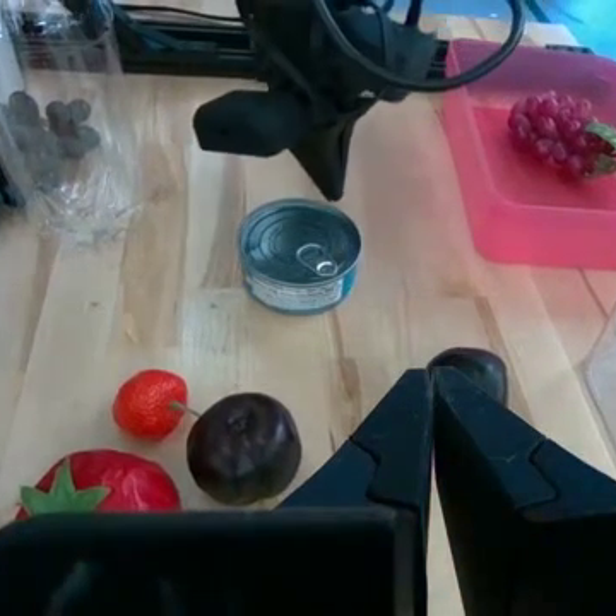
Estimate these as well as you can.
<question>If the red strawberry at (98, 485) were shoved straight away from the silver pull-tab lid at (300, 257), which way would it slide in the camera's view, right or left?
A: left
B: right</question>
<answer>A: left</answer>
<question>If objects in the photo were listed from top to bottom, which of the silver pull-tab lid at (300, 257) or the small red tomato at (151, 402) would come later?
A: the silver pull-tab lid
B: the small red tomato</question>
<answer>B: the small red tomato</answer>
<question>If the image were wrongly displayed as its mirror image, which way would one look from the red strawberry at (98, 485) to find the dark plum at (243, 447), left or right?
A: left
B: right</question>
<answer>A: left</answer>
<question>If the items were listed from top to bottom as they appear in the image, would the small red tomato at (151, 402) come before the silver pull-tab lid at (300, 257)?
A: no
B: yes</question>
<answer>A: no</answer>
